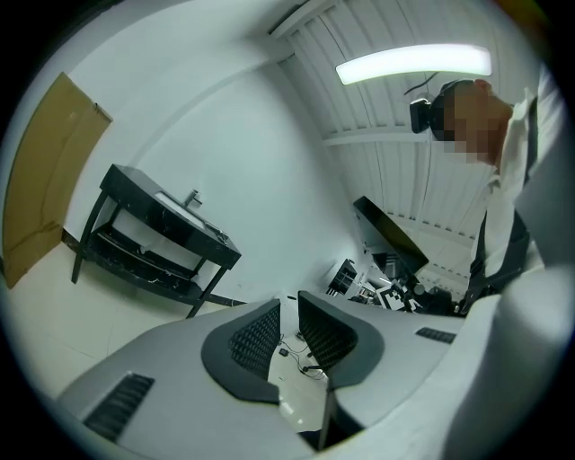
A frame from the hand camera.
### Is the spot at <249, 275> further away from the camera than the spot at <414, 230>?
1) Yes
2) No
2

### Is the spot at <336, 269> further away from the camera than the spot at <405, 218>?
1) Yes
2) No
1

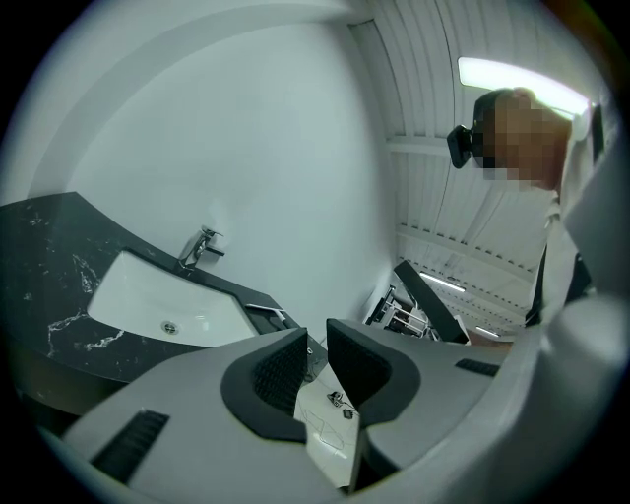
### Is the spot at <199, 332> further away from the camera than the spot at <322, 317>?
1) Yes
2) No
2

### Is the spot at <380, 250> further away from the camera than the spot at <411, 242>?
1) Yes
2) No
2

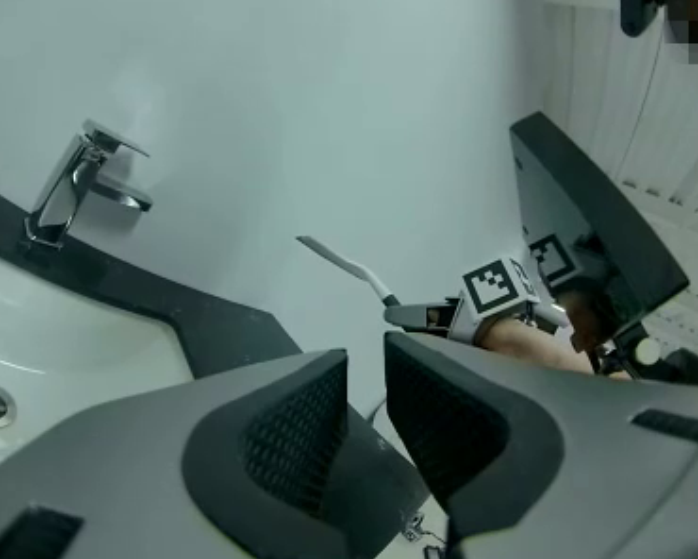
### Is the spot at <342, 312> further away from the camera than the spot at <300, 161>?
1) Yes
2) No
1

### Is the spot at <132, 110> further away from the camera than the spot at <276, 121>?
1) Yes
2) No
2

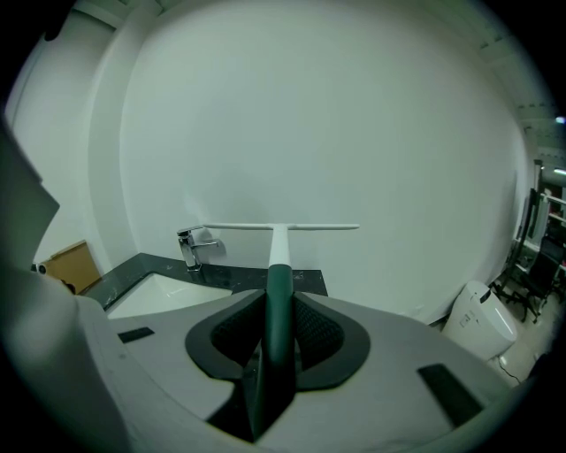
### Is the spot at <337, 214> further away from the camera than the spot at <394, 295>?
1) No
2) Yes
1

